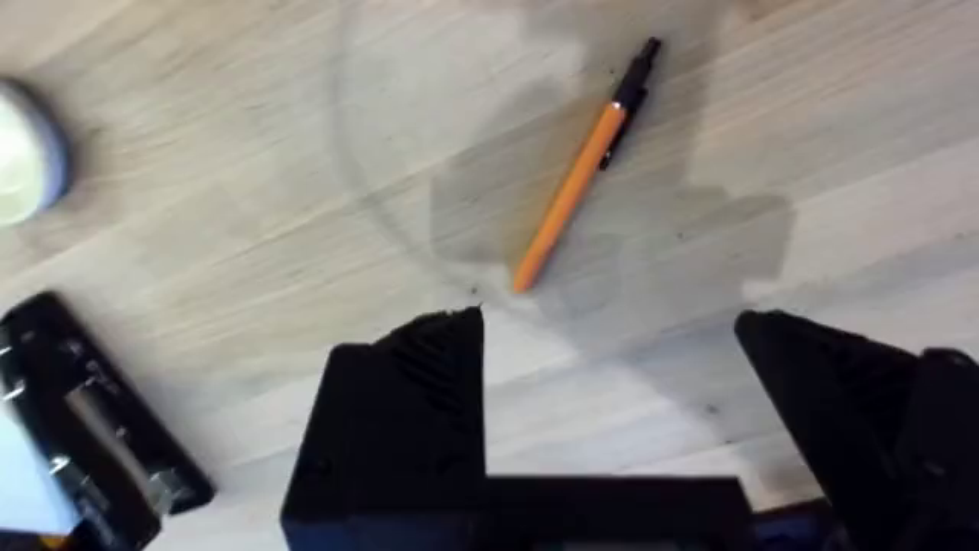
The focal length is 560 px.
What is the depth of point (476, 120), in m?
0.288
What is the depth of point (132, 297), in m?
0.361
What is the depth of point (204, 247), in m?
0.339
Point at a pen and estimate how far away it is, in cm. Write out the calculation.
Position in the image: (627, 101)
Edges: (518, 291), (660, 41)
Size in the image = √((660 - 518)² + (291 - 41)²) = 288 px
Physical size ≈ 14.4 cm
Depth = focal length × physical size / size in the image = 560 × 14.4 / 288 = 28.0 cm
